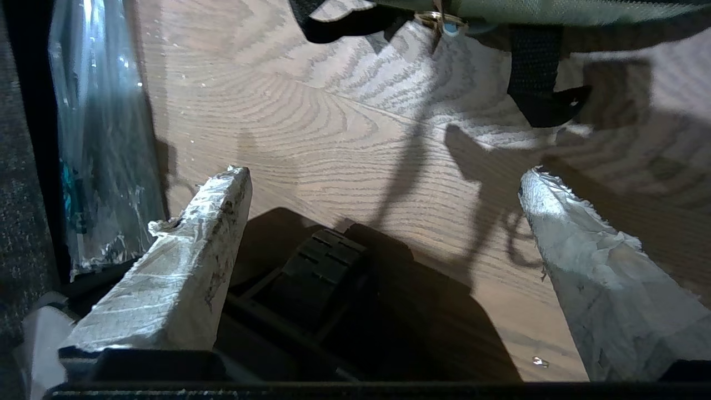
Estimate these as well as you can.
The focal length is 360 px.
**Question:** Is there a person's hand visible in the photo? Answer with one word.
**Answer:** No

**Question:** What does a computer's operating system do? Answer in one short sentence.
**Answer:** It manages the computer's hardware and lets other programs run on it.

**Question:** Hey, which is nearer the camera, the strap seen at (536, 73) or pixel (184, 110)? Answer in JSON.
**Answer:** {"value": "strap seen at (536, 73)"}

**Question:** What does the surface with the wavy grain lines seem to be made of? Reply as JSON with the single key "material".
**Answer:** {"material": "wood"}

**Question:** Distance between the strap seen at (536, 73) and pixel (169, 196) please
(Unit: m) Answer in JSON.
**Answer:** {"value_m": 0.541}

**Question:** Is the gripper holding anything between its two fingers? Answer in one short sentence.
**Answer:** No, the gripper is open and there is nothing held between its fingers.

**Question:** Tell me the distance from the viewpoint to pixel (407, 264). (Unit: m) Answer in JSON.
**Answer:** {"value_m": 0.410}

